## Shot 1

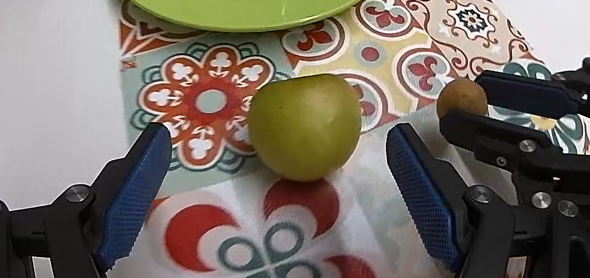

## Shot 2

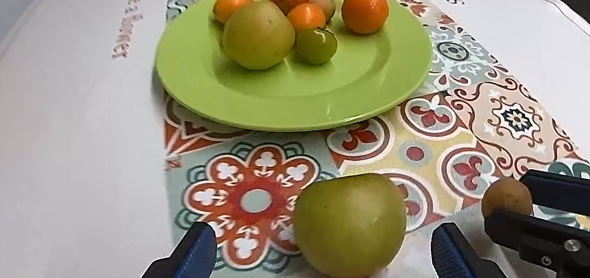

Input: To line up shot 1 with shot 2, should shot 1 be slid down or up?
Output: down
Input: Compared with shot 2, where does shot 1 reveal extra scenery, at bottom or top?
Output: bottom
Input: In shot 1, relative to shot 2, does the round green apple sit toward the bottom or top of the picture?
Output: top
